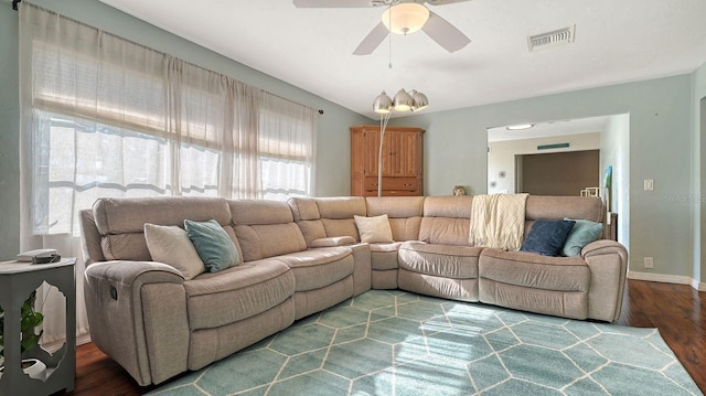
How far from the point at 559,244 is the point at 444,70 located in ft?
6.96

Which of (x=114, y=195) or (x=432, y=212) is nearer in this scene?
(x=114, y=195)

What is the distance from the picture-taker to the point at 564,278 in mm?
2566

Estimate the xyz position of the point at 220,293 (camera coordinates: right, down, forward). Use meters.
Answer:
(-0.75, 0.54, 1.84)

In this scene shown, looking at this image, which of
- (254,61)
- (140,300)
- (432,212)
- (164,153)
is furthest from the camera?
(432,212)

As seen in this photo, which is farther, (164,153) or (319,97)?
(319,97)

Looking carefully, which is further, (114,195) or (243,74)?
(243,74)

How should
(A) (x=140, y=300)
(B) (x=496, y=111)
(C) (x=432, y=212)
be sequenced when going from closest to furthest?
1. (A) (x=140, y=300)
2. (C) (x=432, y=212)
3. (B) (x=496, y=111)

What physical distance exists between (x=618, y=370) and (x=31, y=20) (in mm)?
4050

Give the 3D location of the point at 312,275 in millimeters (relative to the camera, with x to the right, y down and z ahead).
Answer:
(-317, 608, 2564)

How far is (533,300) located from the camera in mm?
2680

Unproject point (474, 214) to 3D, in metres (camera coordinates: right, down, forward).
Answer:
(1.36, 0.18, 3.63)

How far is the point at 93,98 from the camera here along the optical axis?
7.48ft

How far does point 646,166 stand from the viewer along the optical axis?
152 inches

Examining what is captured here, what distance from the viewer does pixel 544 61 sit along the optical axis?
3.32m

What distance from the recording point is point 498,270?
2.82 metres

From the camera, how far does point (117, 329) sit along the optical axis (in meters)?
1.66

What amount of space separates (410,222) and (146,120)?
296 centimetres

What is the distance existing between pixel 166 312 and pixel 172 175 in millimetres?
1483

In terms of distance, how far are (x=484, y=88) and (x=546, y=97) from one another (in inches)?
38.7

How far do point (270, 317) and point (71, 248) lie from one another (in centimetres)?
143

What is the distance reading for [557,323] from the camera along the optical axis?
2510mm

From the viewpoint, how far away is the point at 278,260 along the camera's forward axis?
98.7 inches
